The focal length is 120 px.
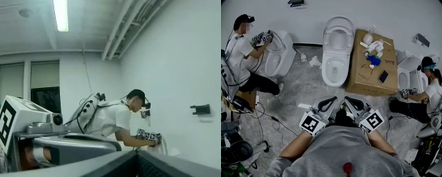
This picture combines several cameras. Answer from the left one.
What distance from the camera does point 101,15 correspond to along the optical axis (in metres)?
2.01

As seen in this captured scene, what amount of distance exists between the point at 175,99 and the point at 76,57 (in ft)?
7.97

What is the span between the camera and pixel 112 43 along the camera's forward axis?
2505 mm

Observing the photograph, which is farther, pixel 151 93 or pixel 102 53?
pixel 102 53

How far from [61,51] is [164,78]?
8.131ft

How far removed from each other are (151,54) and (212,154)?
1.53 meters

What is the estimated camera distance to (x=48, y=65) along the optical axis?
2.81 metres

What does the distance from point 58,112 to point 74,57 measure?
4.286 ft

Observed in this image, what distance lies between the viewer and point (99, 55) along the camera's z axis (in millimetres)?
3058

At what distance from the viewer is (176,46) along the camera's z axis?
123.2 cm

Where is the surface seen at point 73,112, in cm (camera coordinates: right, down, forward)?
(-81.1, 51.6, 263.7)

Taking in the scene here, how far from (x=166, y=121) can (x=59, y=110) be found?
2185 millimetres

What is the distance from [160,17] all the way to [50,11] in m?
1.62

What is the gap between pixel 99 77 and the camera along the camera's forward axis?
291.8 cm

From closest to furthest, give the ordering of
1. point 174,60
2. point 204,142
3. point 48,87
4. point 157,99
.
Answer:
point 204,142 < point 174,60 < point 157,99 < point 48,87

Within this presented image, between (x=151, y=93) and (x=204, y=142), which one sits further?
(x=151, y=93)

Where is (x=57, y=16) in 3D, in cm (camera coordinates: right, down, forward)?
(-78.4, -100.9, 160.0)

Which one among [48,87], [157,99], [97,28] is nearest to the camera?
[157,99]

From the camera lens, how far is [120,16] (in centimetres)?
163.2

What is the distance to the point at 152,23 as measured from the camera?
1.66 meters

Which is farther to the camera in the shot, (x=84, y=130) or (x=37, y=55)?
(x=37, y=55)

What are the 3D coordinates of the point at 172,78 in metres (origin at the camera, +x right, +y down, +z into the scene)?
(0.742, -0.121, 1.331)

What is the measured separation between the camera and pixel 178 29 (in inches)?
46.43
